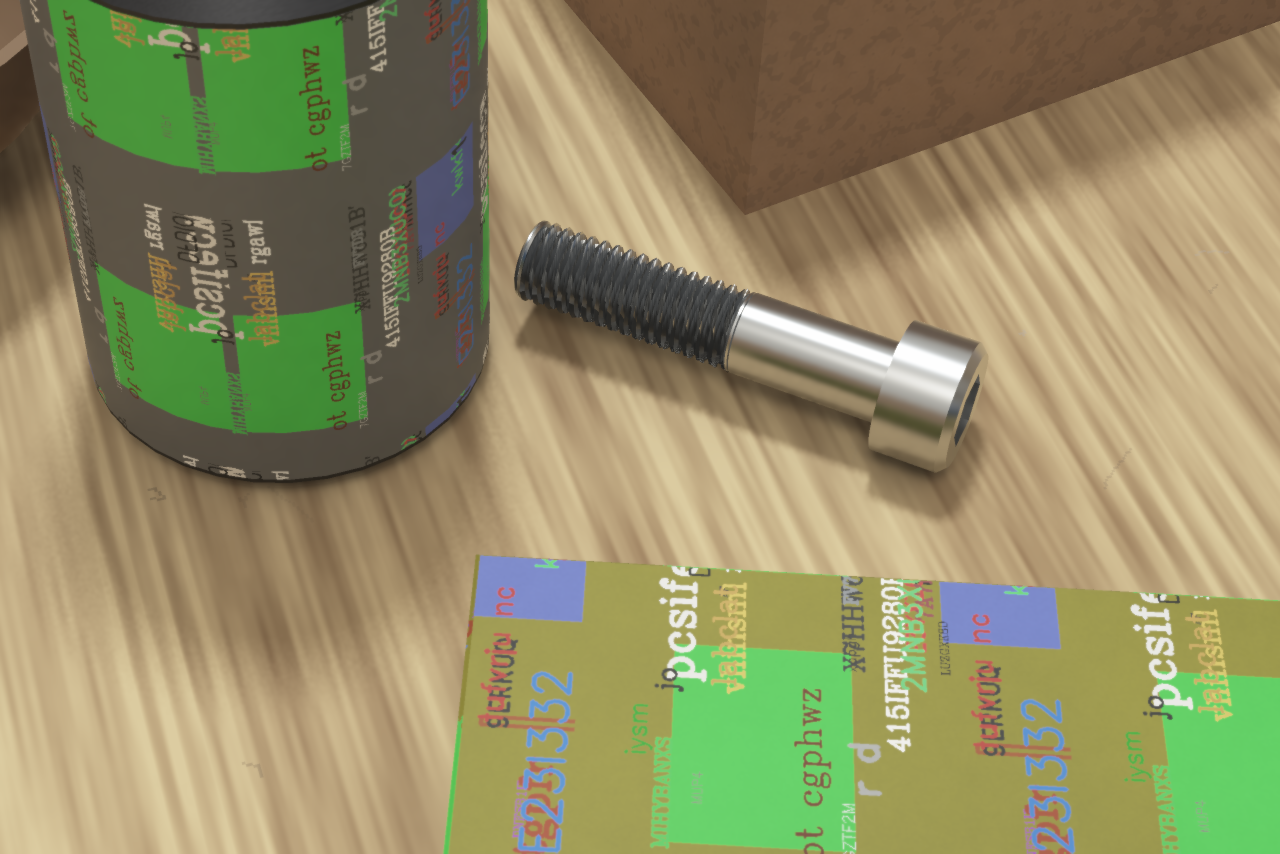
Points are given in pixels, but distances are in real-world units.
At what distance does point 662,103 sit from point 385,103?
0.447ft

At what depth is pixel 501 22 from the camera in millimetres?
510

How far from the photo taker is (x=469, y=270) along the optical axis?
0.410m

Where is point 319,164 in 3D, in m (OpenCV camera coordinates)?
(-0.049, -0.040, 0.363)

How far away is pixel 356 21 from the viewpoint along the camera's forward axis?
34.7 cm

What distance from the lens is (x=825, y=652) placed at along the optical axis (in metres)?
0.368

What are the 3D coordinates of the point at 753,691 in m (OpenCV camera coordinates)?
(0.017, 0.041, 0.363)

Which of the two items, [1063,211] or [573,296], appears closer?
[573,296]

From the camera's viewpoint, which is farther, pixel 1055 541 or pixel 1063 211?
pixel 1063 211

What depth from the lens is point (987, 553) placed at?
418 mm

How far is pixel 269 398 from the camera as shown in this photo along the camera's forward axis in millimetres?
400

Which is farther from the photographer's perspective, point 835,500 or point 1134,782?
point 835,500

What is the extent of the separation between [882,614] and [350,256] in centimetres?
10.2

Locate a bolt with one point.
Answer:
(768,341)

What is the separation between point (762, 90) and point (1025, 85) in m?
0.070

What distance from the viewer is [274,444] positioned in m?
0.409

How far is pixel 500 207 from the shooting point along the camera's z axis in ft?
1.548

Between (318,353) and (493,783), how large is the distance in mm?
85
